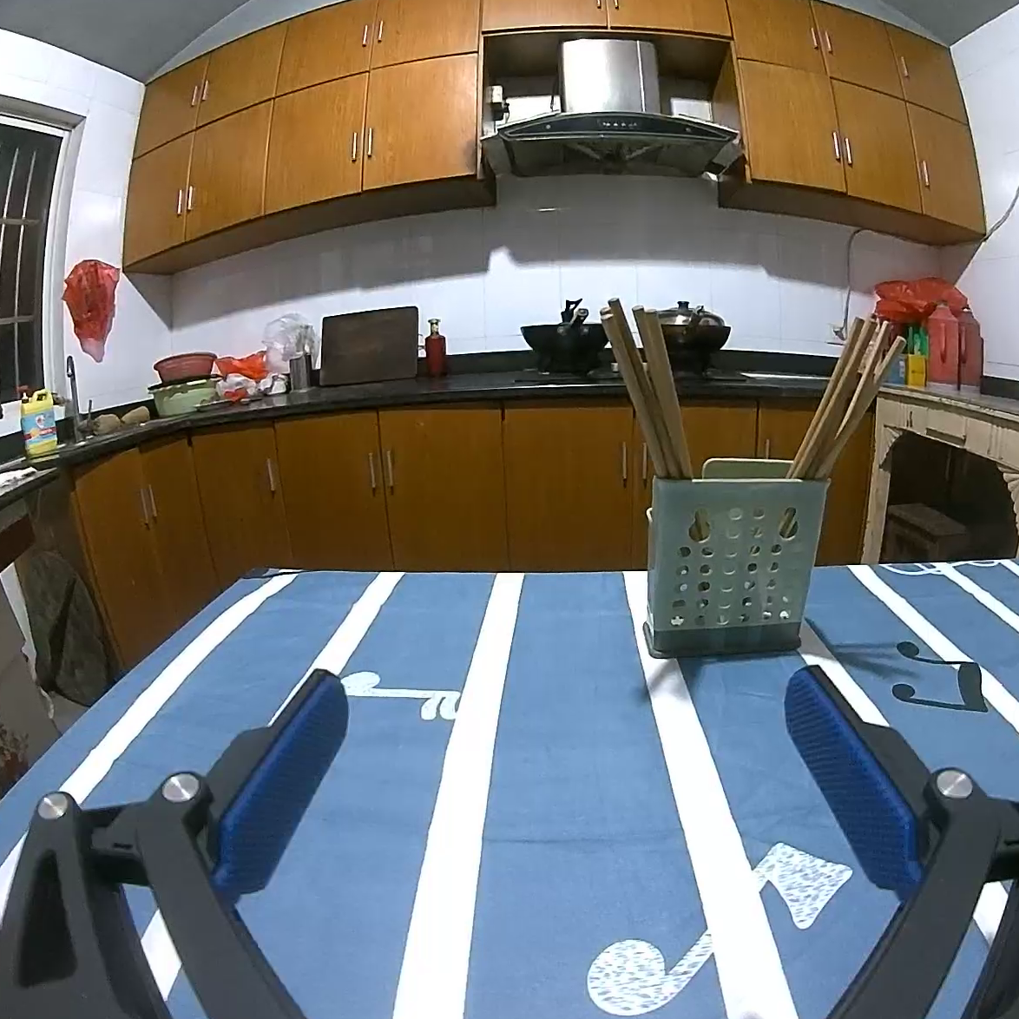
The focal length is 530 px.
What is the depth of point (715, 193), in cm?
181.3
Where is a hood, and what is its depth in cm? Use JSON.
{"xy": [611, 123], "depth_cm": 135.4}
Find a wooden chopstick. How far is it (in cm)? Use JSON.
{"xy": [649, 327], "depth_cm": 29.5}
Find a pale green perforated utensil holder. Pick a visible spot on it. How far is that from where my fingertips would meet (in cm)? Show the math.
Where the fingertips would meet: pixel (567, 666), depth ≈ 13.1 cm
Pale green perforated utensil holder: pixel (732, 562), depth ≈ 38.5 cm
Forward = object depth − fingertip depth = 38.5 − 13.1 = 25.4 cm
Right of the fingertips ≈ 12.2 cm
Down from the fingertips ≈ -0.9 cm
Total distance = √(forward² + right² + down²) = √(25.4² + 12.2² + (-0.9)²) = 28.2 cm
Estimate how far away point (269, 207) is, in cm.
148.3
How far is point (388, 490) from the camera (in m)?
1.604
